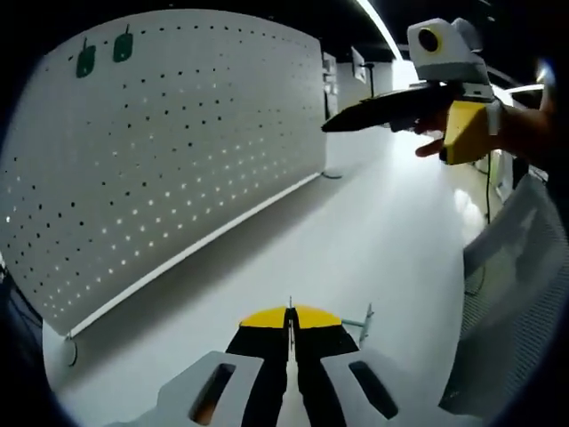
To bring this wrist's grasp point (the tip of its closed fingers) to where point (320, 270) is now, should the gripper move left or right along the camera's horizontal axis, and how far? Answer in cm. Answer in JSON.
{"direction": "right", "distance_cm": 4.3}

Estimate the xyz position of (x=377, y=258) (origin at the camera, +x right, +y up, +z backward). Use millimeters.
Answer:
(120, -54, -228)

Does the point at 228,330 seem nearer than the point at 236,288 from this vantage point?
Yes

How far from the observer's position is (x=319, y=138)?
438mm

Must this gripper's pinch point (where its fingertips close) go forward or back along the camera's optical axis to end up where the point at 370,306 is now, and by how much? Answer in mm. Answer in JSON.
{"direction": "forward", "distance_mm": 33}

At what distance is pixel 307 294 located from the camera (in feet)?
0.646

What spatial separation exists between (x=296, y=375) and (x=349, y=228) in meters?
0.226

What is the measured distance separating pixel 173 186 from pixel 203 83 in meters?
0.148

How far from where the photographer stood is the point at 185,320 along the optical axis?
0.170 metres

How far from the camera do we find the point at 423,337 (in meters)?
0.125

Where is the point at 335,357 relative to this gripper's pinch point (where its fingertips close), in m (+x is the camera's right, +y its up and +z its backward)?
(0.020, 0.001, 0.072)

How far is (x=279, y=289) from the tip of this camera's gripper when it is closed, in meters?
0.089

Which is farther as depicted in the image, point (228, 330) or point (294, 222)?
point (294, 222)

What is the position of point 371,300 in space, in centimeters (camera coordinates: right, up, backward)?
(9.2, -9.1, -17.9)

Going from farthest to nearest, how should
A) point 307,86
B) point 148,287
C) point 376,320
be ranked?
point 307,86 → point 148,287 → point 376,320

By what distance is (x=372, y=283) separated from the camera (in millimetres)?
198

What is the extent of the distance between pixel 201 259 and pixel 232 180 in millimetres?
133

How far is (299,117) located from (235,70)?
178 millimetres

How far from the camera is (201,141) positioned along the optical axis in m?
0.226

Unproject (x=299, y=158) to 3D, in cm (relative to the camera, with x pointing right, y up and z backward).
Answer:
(2.6, 13.0, -40.4)

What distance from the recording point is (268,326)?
0.263ft

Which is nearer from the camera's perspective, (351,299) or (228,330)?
(228,330)

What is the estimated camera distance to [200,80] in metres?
0.184

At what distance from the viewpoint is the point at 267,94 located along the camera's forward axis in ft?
0.909

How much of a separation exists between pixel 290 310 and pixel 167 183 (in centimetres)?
21.4

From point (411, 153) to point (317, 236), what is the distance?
2.383 feet

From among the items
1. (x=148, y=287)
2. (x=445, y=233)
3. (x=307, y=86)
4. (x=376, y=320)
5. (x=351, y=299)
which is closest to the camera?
(x=376, y=320)
